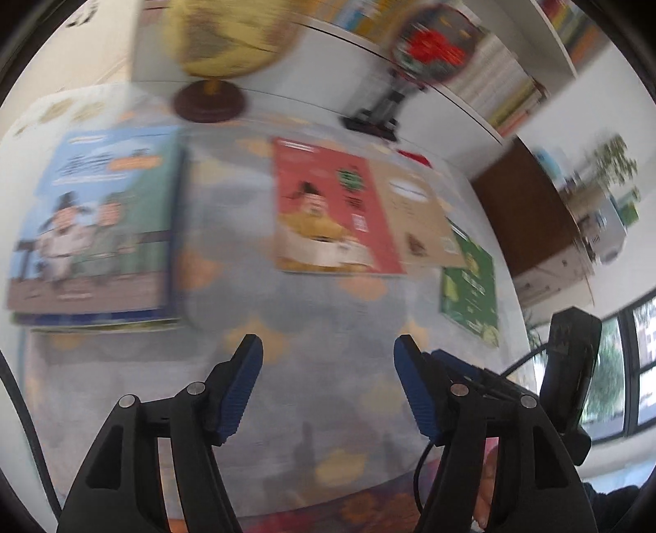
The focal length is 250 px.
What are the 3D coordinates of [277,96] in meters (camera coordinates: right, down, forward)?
(-0.103, -0.351, 0.429)

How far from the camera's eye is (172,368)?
168 mm

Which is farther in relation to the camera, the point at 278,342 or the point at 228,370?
the point at 278,342

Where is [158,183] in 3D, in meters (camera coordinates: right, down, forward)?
(-0.188, -0.093, 0.225)

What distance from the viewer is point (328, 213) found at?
31.7cm

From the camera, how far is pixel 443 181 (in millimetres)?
566

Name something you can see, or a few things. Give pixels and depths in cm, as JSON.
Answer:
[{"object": "table", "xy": [288, 390], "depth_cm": 20.5}, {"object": "red book", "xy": [329, 213], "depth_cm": 31.7}]

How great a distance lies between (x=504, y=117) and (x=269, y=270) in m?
0.816

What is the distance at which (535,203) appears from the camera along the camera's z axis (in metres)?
0.526

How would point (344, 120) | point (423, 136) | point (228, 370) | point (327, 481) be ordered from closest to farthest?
point (228, 370) < point (327, 481) < point (344, 120) < point (423, 136)

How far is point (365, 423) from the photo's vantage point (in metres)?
0.219

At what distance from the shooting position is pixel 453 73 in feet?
1.217

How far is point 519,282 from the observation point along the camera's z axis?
674 millimetres

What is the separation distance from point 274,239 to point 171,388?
181 mm

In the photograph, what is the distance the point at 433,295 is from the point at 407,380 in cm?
28.2

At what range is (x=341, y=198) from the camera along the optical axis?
34.0 centimetres

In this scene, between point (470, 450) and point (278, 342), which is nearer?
point (470, 450)

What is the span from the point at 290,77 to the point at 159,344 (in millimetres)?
506
